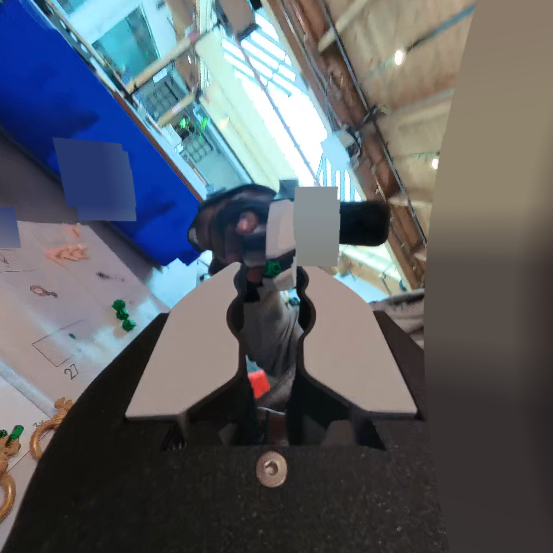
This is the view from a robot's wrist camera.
**Question:** Between the white sorting sheet near (4, 327) and the blue bin near (38, 85), how far is it?
**Answer:** approximately 0.256 m

**Question:** Between the point at (124, 23) and the point at (313, 40), how far is it?
**Answer:** approximately 3.487 m

**Question:** Between the point at (149, 93) and the point at (384, 405), how far is it?
**Answer:** approximately 6.474 m

**Question:** Between the point at (23, 417) and the point at (164, 63), how far is it?
**Answer:** approximately 5.133 m

**Question:** How far from the camera would you say the white sorting sheet near (4, 327) is?
**Answer:** approximately 0.137 m

**Question:** Tell me if the blue bin near (38, 85) is nearer to the camera than 0.4 m.
**Answer:** yes

